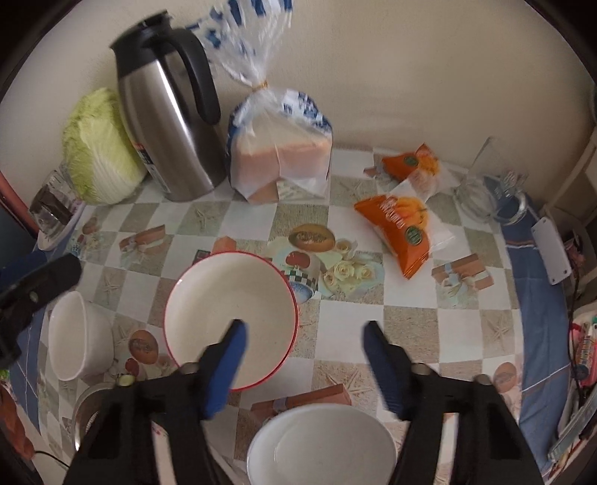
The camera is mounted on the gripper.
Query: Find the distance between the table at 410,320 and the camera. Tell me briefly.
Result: Its depth is about 22.0 centimeters.
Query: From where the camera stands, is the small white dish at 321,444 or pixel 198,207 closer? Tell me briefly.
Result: The small white dish at 321,444 is the nearer one.
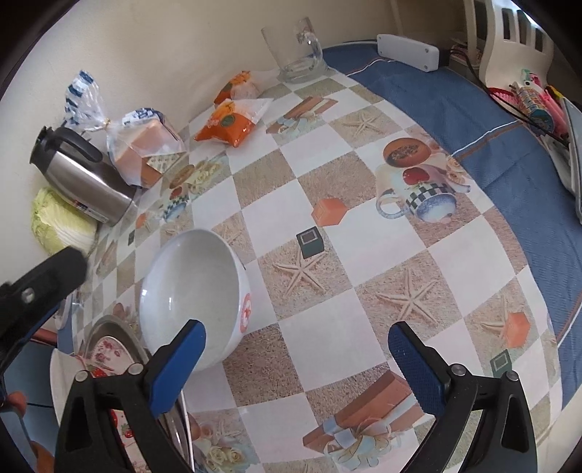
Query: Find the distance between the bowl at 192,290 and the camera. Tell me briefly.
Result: Its depth is about 18.8 centimeters.
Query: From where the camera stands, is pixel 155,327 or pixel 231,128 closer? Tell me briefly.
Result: Pixel 155,327 is the nearer one.
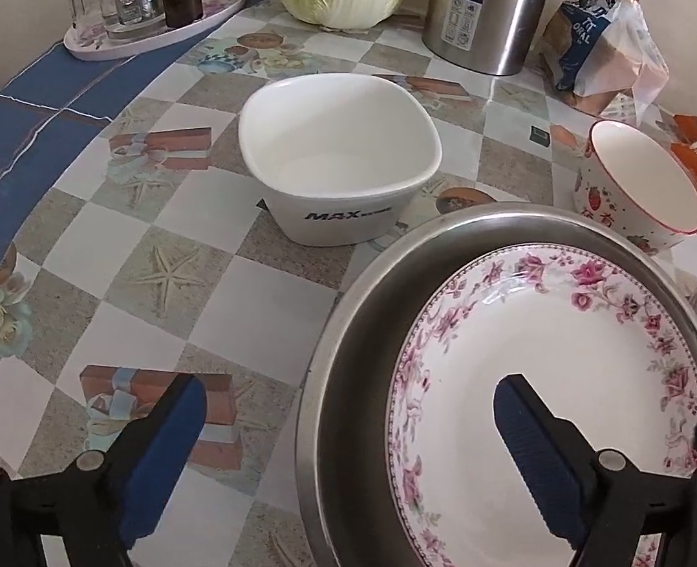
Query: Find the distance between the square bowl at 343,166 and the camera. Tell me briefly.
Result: Its depth is about 27.6 centimeters.
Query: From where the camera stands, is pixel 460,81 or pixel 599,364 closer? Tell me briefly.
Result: Pixel 599,364 is the nearer one.
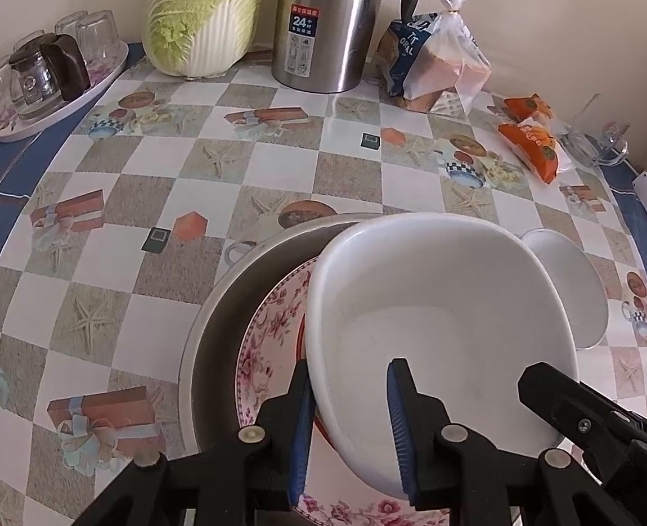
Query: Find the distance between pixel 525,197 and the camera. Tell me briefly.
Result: Its depth is about 36.8 centimeters.
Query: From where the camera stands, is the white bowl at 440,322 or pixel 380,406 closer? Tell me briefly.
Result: Pixel 380,406 is the nearer one.
